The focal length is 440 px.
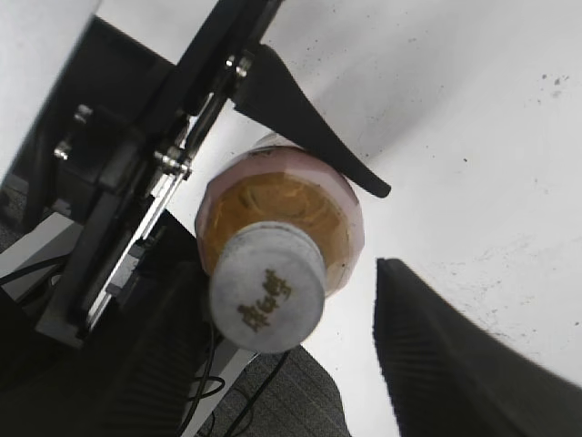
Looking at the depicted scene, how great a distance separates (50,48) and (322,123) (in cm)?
9.5

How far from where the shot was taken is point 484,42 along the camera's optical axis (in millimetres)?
297

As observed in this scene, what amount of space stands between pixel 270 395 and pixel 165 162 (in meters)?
1.151

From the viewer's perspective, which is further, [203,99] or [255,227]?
[203,99]

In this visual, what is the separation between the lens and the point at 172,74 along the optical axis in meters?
0.143

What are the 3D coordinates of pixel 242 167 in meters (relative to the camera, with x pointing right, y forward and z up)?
(-0.018, 0.156, 0.012)

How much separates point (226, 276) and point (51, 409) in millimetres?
52

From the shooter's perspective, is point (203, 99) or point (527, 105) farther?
point (527, 105)

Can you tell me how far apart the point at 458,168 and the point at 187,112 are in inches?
8.77

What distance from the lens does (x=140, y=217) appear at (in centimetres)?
17.1

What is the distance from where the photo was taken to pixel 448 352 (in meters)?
0.077

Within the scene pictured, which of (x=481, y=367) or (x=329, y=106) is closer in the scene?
(x=481, y=367)

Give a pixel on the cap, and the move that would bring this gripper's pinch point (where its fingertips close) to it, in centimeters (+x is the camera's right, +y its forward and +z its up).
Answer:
(267, 287), offset (-0.5, -1.2, 0.4)

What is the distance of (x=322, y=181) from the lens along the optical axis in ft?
0.500

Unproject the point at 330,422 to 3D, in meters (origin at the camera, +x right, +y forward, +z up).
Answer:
(0.096, 1.168, -0.575)

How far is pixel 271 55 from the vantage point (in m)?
0.147

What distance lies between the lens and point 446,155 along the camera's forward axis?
313 millimetres

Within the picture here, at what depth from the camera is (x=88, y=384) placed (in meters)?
0.068
